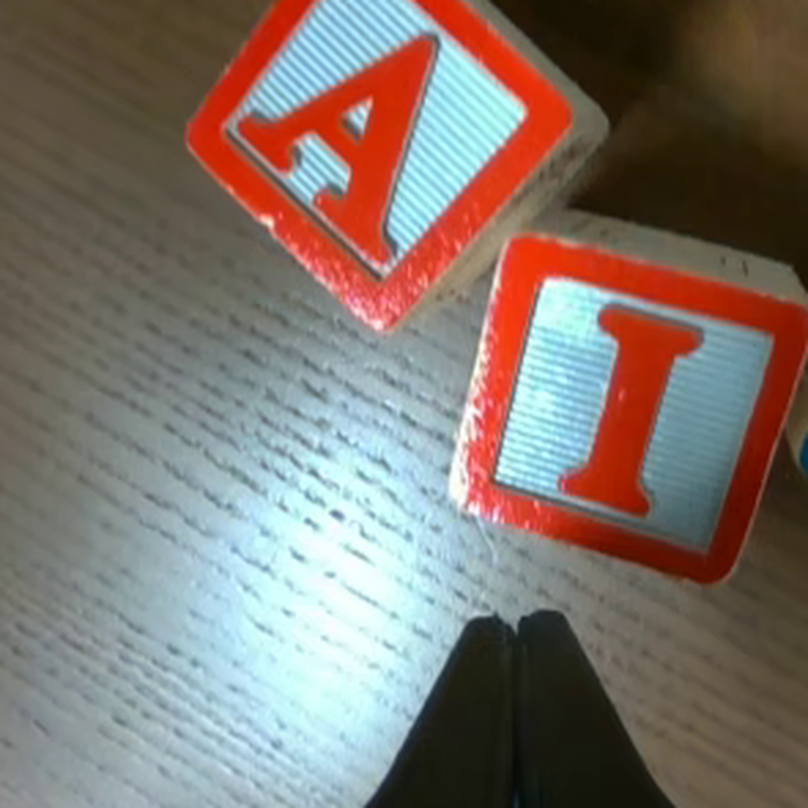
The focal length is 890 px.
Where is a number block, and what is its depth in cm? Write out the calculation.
Pixel: (650, 321)
Endpoints: (481, 351), (780, 433)
Apparent size = sqrt((780 - 481)**2 + (433 - 351)**2) = 310 px
Real size ~ 2.9 cm
Depth = focal length * real size / apparent size = 890 * 2.9 / 310 = 8.3 cm
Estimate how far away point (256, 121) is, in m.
0.088
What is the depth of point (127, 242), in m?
0.128
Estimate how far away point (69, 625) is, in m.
0.145
